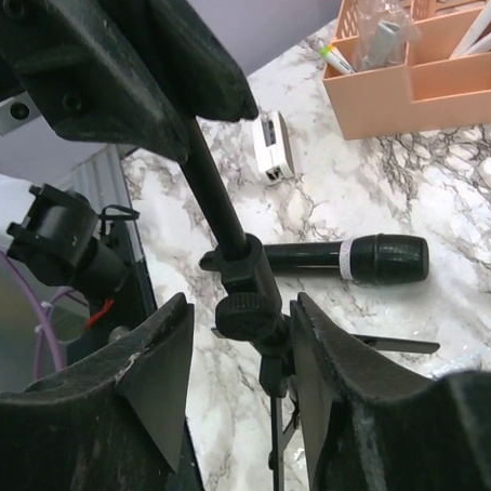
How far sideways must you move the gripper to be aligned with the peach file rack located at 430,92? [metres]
right 0.187 metres
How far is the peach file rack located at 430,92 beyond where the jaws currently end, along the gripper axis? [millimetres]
321 millimetres
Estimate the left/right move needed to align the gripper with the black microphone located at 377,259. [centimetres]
right 10.7 centimetres
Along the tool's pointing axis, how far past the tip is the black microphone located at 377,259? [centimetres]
13.8 centimetres
